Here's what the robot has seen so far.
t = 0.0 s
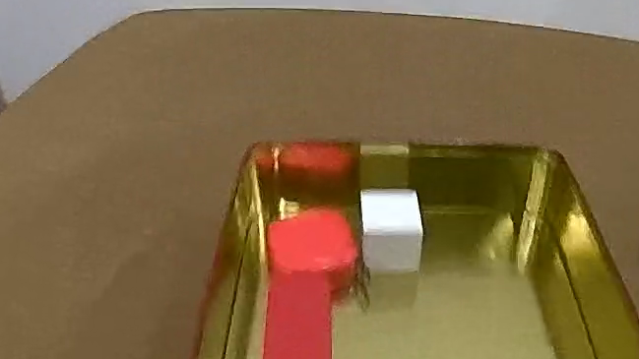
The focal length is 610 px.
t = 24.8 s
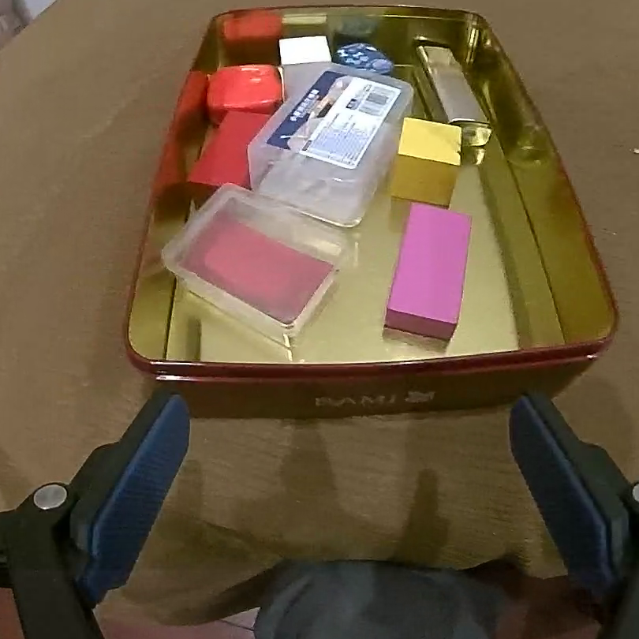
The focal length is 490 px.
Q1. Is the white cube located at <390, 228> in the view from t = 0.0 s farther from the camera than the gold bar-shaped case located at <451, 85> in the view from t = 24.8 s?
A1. Yes

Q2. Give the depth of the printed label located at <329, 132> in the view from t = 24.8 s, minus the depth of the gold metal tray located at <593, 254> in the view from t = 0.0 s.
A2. -0.075 m

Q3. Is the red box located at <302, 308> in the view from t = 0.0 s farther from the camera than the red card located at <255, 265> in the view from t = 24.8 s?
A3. Yes

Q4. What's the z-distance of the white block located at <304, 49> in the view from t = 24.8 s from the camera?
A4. 0.271 m

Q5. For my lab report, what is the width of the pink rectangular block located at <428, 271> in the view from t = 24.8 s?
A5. 0.028 m

